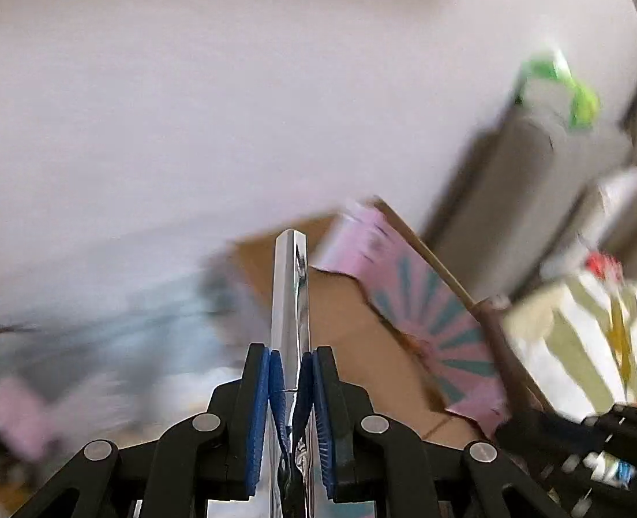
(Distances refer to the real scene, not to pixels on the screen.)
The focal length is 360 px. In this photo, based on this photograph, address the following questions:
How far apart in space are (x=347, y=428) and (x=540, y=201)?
0.55 metres

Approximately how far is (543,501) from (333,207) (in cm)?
37.0

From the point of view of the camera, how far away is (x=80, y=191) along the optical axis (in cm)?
21.3

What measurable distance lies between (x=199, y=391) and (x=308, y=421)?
0.22m

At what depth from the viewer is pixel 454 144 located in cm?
45.3

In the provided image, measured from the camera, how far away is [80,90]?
16.3 cm

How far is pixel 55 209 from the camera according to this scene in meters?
0.21

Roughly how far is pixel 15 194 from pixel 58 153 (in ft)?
0.15

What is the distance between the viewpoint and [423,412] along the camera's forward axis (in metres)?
0.30

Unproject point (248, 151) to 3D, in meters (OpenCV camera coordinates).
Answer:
(-0.058, -0.092, 0.287)

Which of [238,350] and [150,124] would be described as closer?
[150,124]

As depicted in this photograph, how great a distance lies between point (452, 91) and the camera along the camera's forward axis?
0.37 m

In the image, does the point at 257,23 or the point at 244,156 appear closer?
the point at 257,23

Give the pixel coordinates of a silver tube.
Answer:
[289,329]

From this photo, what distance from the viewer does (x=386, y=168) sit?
1.343 feet

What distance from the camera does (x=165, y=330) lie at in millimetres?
315

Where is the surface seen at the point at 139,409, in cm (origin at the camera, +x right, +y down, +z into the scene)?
(-14.9, 12.5, 24.9)

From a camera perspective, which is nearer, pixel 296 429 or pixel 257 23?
pixel 296 429

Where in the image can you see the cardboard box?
(366,341)
